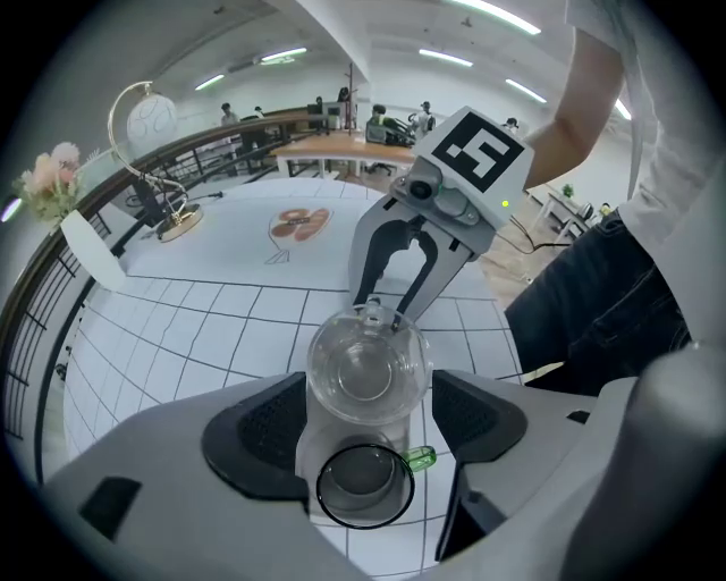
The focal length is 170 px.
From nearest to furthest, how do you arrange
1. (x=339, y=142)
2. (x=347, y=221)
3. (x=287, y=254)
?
(x=287, y=254), (x=347, y=221), (x=339, y=142)

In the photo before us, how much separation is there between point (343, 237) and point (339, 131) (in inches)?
117.75

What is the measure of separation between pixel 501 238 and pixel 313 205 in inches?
95.43

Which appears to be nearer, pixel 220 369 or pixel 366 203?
pixel 220 369

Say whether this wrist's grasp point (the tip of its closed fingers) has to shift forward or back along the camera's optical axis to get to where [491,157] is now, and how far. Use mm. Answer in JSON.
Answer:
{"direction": "back", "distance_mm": 23}

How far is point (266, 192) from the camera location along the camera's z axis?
1.365 feet

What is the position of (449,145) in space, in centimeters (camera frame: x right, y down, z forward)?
(6.0, -10.6, 9.8)

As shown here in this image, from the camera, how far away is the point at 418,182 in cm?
11.5

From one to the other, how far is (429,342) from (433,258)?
103 mm

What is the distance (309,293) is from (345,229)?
157 mm

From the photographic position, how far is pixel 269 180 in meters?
0.479

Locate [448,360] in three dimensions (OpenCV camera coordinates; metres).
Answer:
(0.090, 0.081, 0.176)

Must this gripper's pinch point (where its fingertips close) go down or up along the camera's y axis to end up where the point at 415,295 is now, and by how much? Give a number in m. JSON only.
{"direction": "up", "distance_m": 0.048}

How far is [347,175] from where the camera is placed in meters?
2.688

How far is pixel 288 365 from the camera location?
0.157 metres

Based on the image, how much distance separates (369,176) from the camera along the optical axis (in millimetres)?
2759

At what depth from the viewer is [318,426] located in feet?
0.380

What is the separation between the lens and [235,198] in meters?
0.396

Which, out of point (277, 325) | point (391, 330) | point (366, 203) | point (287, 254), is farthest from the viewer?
point (366, 203)

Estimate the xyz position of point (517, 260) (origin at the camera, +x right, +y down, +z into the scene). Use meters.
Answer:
(1.725, -0.327, 1.612)

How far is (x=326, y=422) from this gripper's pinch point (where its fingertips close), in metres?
0.072

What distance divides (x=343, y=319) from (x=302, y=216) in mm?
313

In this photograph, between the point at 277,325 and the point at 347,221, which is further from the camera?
the point at 347,221

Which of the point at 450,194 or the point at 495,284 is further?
the point at 495,284

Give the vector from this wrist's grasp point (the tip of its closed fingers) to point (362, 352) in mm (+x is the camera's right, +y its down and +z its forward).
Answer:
(-12, -10, 3)

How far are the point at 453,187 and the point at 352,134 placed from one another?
7.836 feet

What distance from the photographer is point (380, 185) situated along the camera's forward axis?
2481 mm
